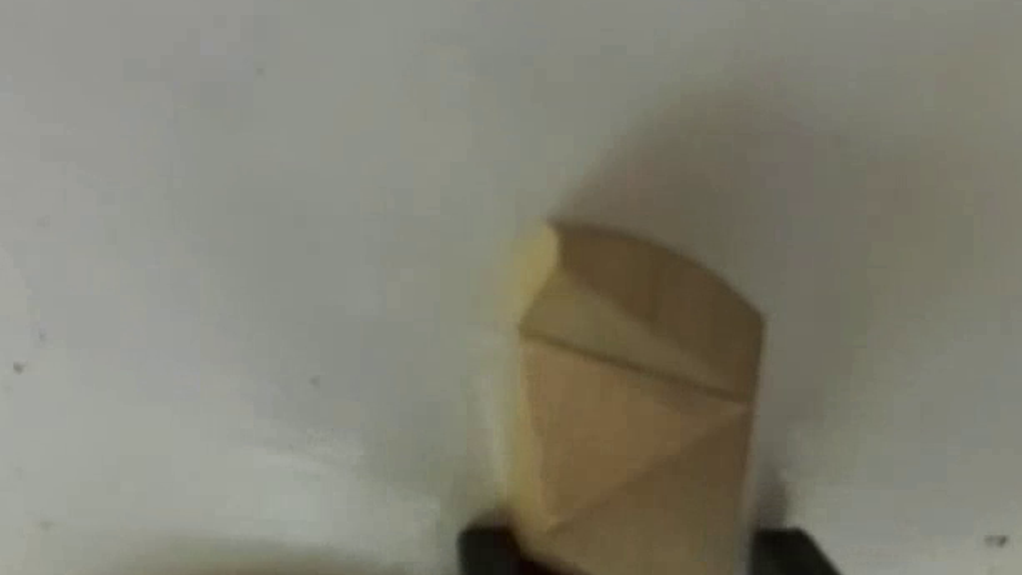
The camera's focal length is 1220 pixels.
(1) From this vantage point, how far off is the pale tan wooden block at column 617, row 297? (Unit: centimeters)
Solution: Roughly 13.5 centimeters from the viewpoint.
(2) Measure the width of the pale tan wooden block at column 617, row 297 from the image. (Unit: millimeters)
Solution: I'd put it at 14 millimeters.
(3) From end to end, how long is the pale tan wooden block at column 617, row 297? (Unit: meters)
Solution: About 0.029 meters.
